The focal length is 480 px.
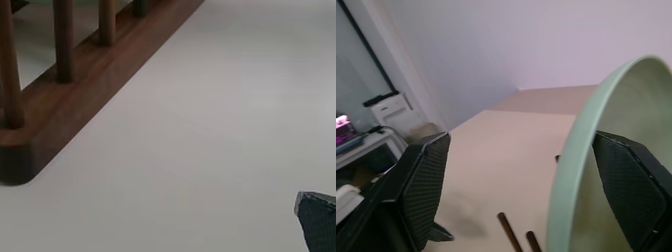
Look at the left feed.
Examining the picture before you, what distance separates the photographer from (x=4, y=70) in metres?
0.183

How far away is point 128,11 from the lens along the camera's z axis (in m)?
0.289

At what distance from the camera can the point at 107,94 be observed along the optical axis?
0.253m

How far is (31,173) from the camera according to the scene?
20.2cm

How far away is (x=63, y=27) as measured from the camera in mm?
209

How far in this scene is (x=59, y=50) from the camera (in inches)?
8.48

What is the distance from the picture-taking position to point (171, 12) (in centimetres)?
30.3
